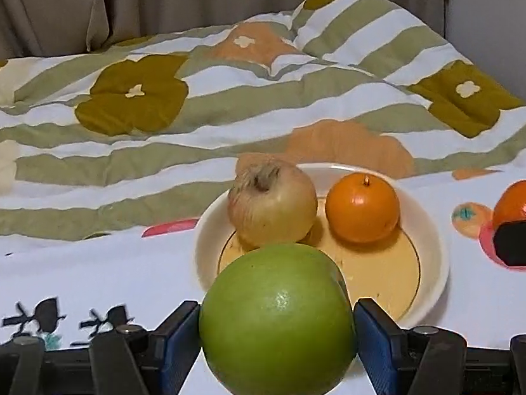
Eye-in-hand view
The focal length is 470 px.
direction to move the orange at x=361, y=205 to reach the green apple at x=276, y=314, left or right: left
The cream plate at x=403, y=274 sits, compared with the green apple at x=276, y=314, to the right in the photo.
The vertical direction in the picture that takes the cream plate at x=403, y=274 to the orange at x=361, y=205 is up.
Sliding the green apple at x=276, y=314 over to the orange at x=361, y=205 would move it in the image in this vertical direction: up.
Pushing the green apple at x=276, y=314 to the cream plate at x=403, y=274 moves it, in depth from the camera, farther
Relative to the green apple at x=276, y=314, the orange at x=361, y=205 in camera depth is farther.
